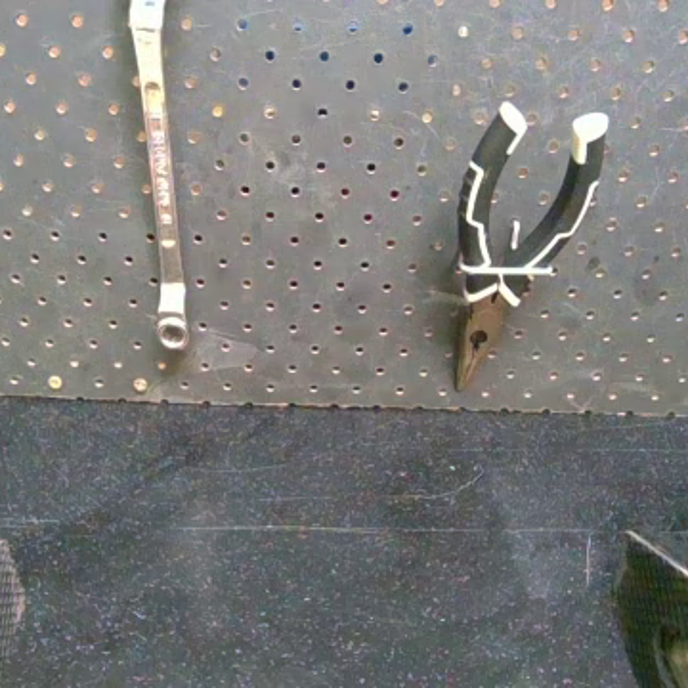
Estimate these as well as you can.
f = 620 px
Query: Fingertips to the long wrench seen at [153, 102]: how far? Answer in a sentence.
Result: Right now, the long wrench seen at [153, 102] is 24.6 centimetres from the gripper tips.
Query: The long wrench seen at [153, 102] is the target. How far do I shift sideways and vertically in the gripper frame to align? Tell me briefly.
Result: Move 8.2 centimetres to the left and 4.8 centimetres up.
